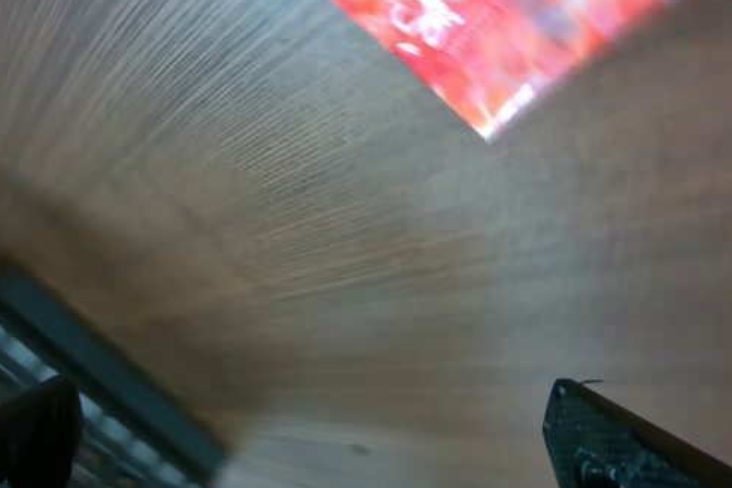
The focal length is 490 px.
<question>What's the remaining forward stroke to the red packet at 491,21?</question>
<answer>~3.5 centimeters</answer>
